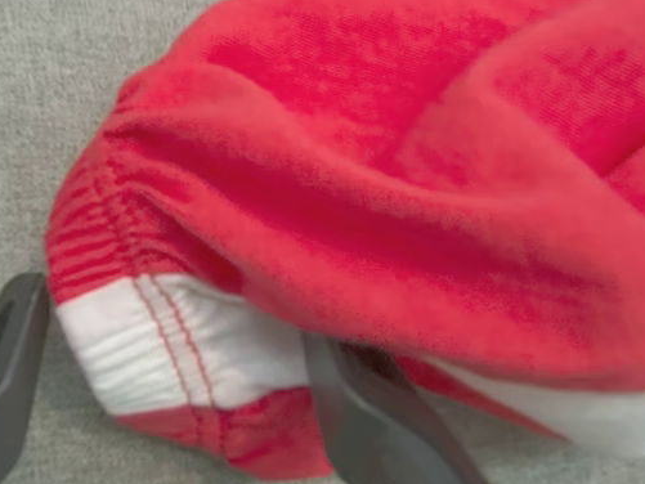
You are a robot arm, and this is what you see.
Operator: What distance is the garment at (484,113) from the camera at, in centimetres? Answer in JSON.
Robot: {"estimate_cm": 10.0}
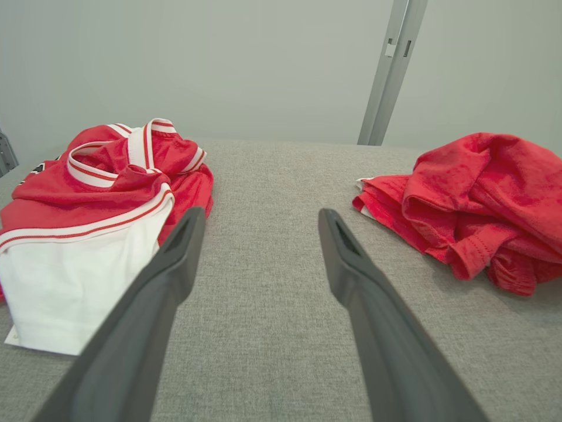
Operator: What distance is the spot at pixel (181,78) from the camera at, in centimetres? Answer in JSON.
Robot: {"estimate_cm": 65.6}
